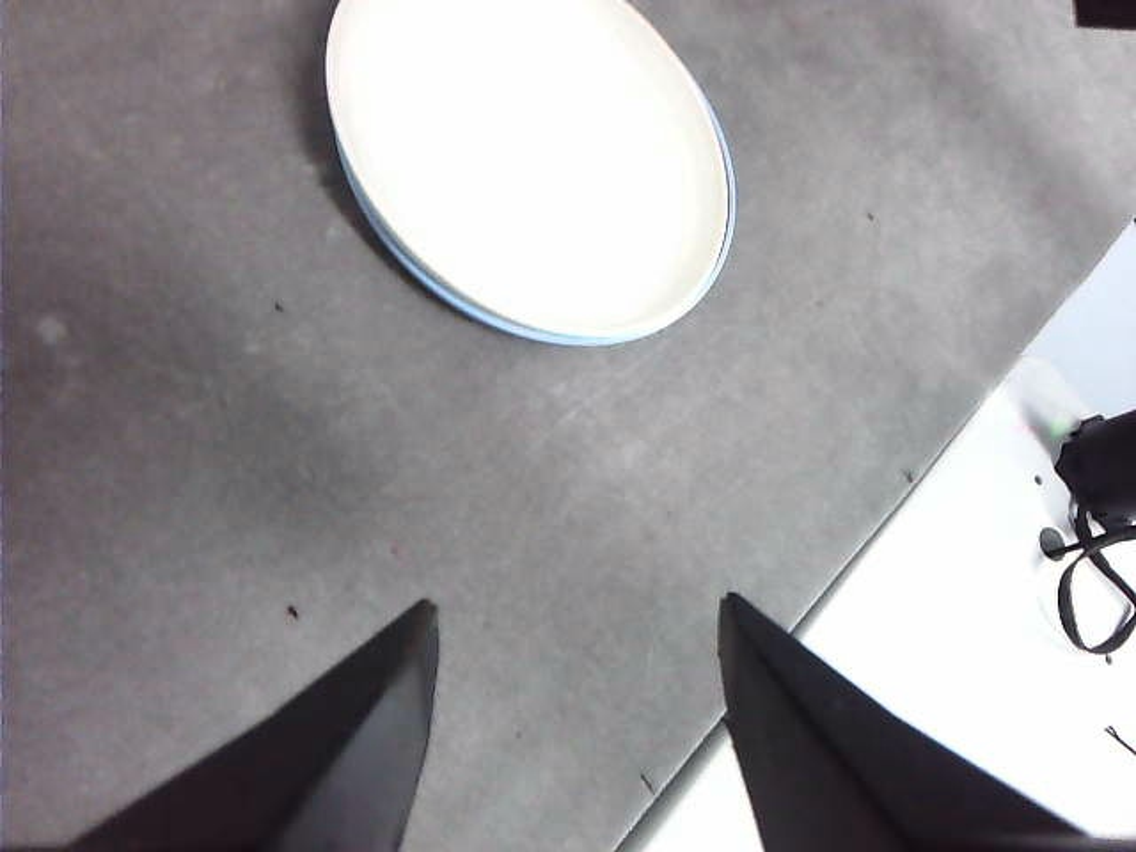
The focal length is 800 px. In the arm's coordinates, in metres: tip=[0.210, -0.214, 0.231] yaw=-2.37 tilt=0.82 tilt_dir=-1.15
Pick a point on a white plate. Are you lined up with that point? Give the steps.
White plate: pixel (535, 160)
Going straight down, the gripper lands at: (393, 711)
Offset right in the image ~ 0.045 m
Offset up in the image ~ 0.258 m
Image right, in the arm's axes = (cos(yaw), sin(yaw)) = (cos(-2.37), sin(-2.37)) = (-0.717, -0.697)
Image up, in the arm's axes = (-sin(yaw), cos(yaw)) = (0.697, -0.717)
Move = offset right * image right + offset up * image up = 0.045 * (-0.717, -0.697) + 0.258 * (0.697, -0.717) = (0.148, -0.216) m
New position = tip + move = (0.210, -0.214) + (0.148, -0.216) = (0.358, -0.430) m
Distance to move = sqrt(0.148**2 + (-0.216)**2) = 0.262 m
Lined up (within 0.02 m)? 0.262 >= 0.02, so no
